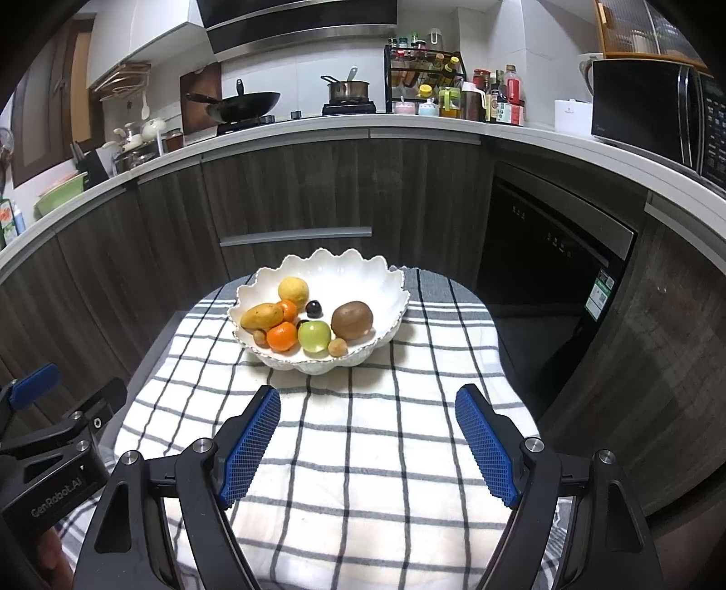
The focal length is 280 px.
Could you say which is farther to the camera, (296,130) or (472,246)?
(472,246)

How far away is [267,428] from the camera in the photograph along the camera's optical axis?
0.097 m

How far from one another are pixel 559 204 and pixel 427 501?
571mm

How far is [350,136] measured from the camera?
2.399 ft

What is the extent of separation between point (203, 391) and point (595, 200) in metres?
0.706

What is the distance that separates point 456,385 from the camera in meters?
0.356

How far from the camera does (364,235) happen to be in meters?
0.940

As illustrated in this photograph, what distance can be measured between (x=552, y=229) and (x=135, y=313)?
140.9 cm

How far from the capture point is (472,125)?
67.3cm

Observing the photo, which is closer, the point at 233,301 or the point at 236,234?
the point at 233,301

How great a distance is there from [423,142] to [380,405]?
76.9cm

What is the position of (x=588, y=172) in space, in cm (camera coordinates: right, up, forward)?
(39.1, 24.8, 33.2)

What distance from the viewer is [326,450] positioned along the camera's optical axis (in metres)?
0.288

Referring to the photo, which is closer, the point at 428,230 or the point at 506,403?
the point at 506,403

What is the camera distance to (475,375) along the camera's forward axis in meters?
0.366

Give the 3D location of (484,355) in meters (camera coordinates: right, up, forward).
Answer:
(0.177, -0.066, 0.395)

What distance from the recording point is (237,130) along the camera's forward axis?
33.52 inches

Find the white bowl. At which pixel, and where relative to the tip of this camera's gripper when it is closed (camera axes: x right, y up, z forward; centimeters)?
[363,282], offset (-0.8, 9.1, 37.7)
